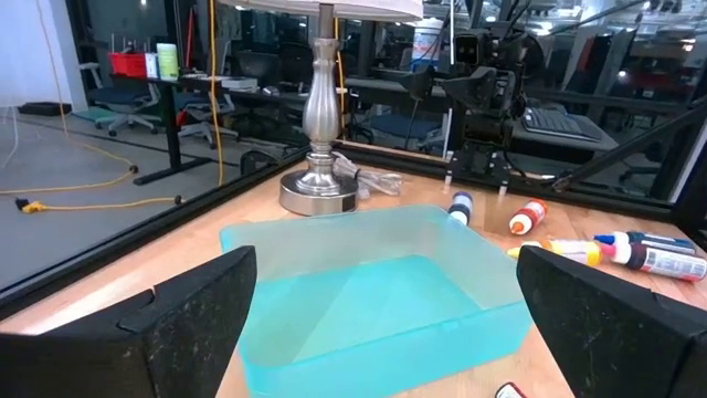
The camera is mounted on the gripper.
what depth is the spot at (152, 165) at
2890 mm
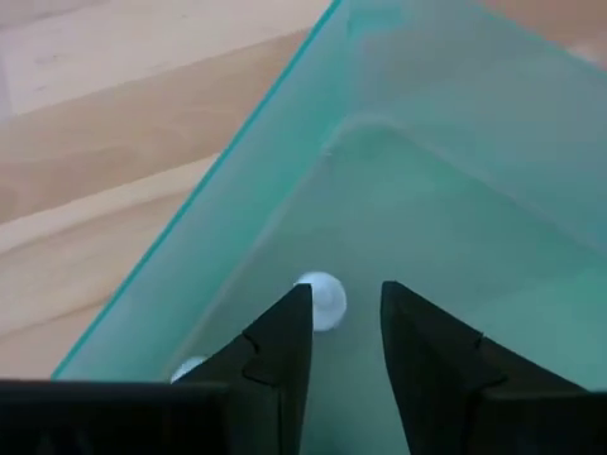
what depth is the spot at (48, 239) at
167 mm
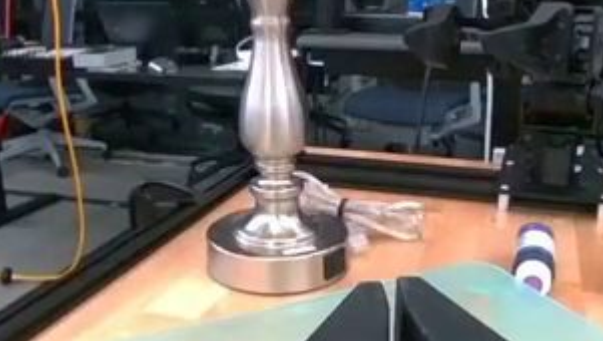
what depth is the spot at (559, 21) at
525 mm
